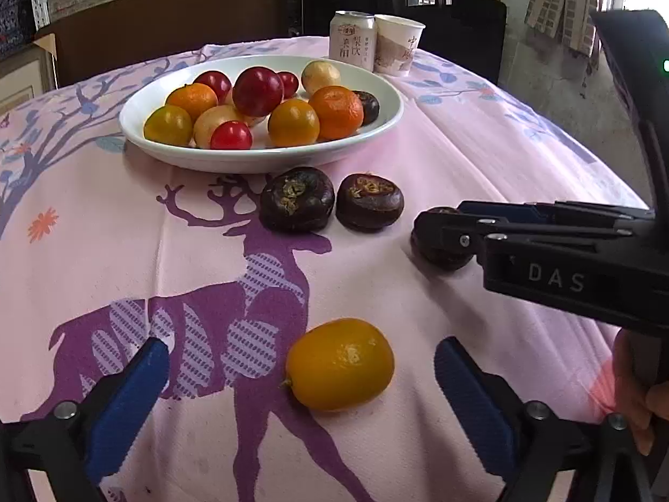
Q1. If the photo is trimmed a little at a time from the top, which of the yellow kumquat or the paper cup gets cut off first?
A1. The paper cup.

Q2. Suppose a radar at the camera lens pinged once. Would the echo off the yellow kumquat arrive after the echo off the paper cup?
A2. No.

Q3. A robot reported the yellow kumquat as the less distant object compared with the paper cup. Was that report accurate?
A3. Yes.

